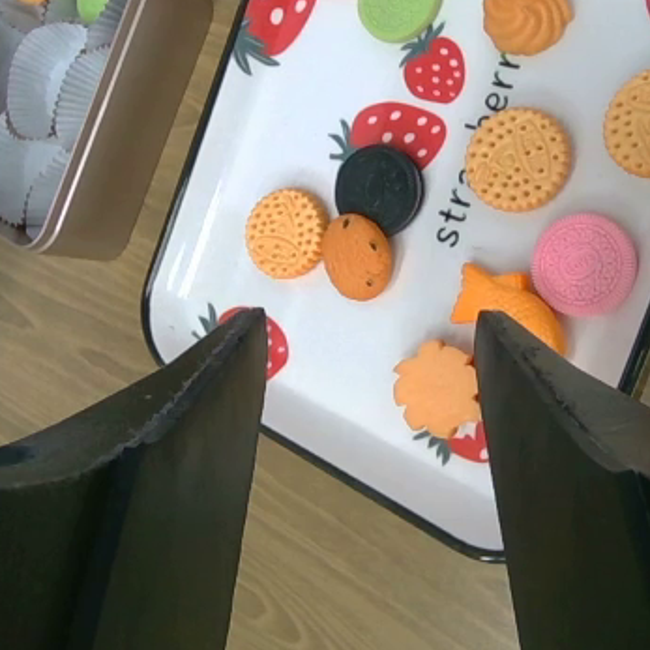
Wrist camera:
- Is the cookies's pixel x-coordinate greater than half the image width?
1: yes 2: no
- 1
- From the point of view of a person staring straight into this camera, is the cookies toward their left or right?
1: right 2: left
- 2
